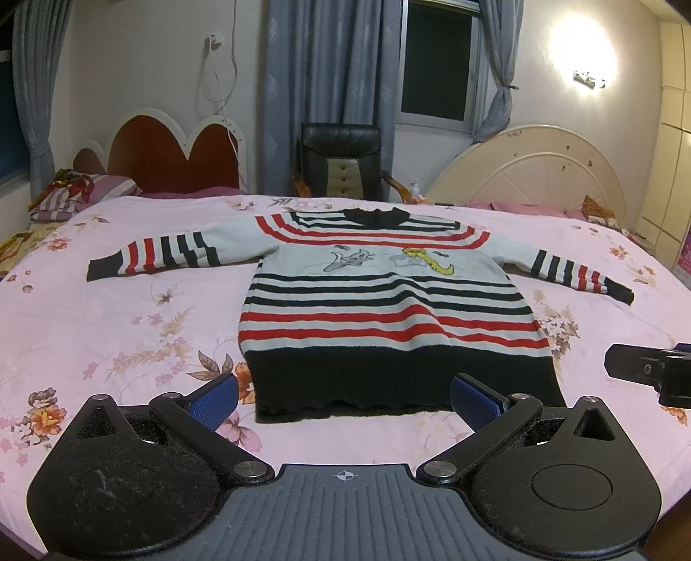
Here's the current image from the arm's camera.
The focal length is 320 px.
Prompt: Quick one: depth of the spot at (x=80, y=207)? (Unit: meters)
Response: Around 1.225 m

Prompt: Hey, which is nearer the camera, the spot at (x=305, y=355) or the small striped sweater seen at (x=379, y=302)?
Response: The spot at (x=305, y=355)

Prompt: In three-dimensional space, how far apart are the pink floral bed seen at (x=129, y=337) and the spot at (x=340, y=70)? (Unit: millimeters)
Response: Around 1768 mm

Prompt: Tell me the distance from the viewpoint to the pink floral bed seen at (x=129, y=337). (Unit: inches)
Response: Around 15.1 in

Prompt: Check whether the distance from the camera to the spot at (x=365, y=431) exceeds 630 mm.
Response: Nope

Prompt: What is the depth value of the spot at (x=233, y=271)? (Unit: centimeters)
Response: Around 52.8 cm

